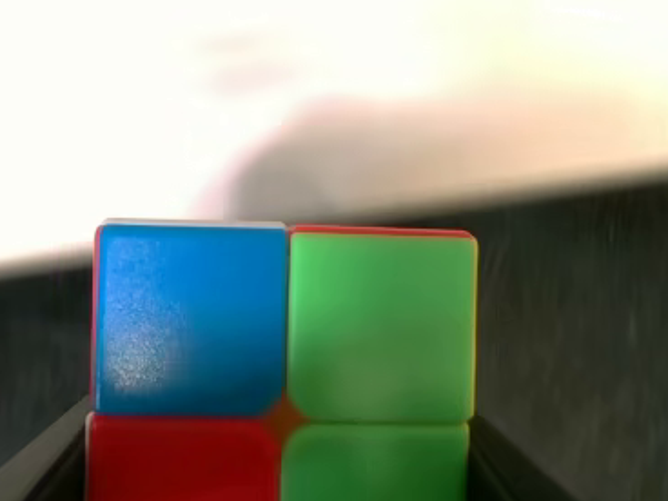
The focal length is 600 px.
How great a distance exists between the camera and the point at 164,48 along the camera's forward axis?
18.4 centimetres

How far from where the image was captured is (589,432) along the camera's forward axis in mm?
259

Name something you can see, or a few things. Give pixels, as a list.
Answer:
- cube (285, 374)

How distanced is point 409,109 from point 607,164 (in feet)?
0.206

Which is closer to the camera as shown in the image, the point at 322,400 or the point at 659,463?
the point at 322,400

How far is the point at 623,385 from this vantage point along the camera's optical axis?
0.873 feet

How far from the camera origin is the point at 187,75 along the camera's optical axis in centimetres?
18.4

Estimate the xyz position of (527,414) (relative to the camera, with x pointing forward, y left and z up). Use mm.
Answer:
(257, -79, -68)

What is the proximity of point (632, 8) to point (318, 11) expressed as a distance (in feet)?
0.340

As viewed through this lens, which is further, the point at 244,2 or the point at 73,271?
the point at 73,271

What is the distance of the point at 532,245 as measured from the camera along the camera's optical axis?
0.275 m

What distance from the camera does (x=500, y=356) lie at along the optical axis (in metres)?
0.261

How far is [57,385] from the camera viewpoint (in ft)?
0.796

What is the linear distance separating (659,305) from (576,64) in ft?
0.437

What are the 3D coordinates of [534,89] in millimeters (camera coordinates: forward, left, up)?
(192, -63, 51)

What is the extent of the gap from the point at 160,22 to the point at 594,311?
21.5cm

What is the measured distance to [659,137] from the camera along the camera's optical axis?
19.4cm

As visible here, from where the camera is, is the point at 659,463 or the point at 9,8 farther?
the point at 659,463
